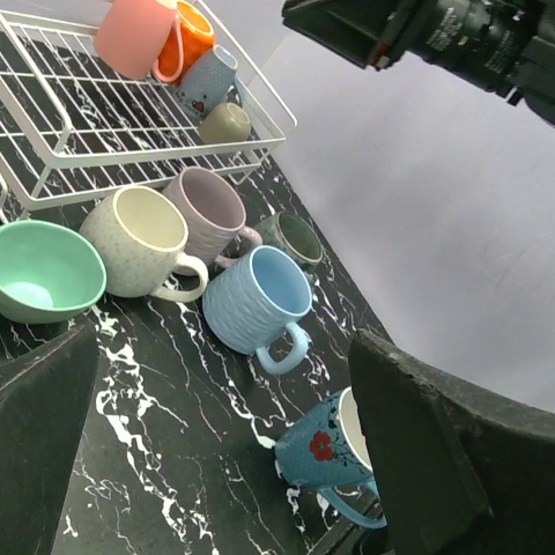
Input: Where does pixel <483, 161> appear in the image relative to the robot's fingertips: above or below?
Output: Above
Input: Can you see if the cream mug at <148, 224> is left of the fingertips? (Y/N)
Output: Y
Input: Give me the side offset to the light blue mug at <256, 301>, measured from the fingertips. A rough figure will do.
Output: Right: 0.03 meters
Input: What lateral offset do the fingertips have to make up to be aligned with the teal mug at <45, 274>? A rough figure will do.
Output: Left: 0.16 meters
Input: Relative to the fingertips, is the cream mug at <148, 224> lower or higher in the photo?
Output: Higher
